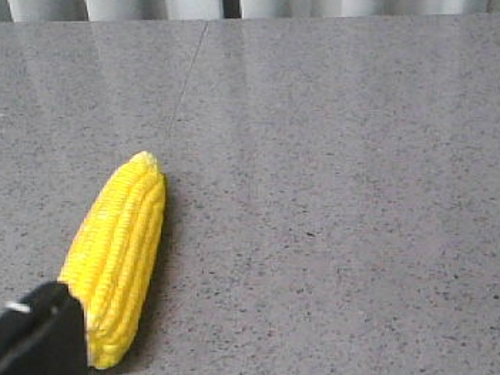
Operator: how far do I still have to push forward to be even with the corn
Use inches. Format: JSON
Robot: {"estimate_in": 9.6}
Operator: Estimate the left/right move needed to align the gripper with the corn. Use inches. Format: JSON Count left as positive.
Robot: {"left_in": 4.3}
